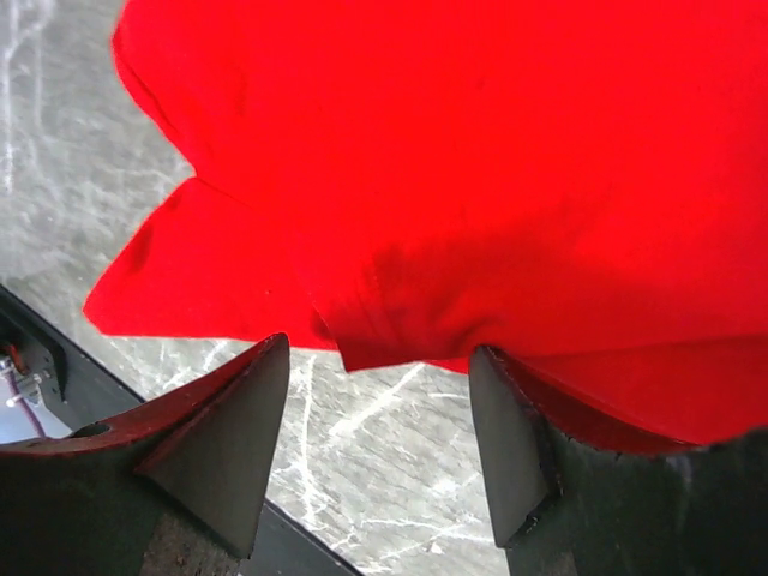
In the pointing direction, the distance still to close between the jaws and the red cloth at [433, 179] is 1.2 in.
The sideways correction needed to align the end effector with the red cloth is 0.7 in to the right.
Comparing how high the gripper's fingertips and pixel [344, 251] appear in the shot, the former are lower.
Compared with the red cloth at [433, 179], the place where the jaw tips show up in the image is lower.
